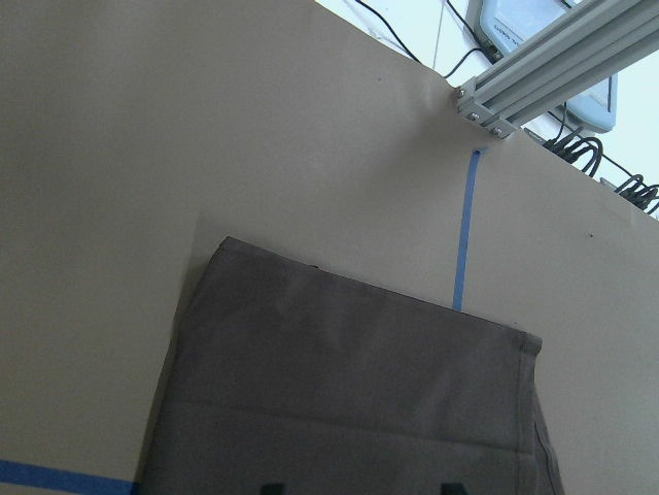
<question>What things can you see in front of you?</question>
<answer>I can see a dark grey piece of fabric, a tabletop, strips of blue tape, a metal beam, some cables and a pale device.</answer>
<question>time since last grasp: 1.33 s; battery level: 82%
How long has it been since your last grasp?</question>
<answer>It has been 1.33 s since my last grasp.</answer>
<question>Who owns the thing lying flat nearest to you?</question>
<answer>I can't tell who owns it from a photo.</answer>
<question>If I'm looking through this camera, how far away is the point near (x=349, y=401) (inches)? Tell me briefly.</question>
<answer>Maybe 13.8 inches.</answer>
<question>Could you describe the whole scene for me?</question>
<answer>I'm looking down at a plain tabletop with a dark grey piece of fabric laid out on it. Strips of blue tape mark the surface. Beyond the table's far edge there are black cables and a pale device, with a silver metal beam at the upper right.</answer>
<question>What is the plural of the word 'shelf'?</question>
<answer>Shelves</answer>
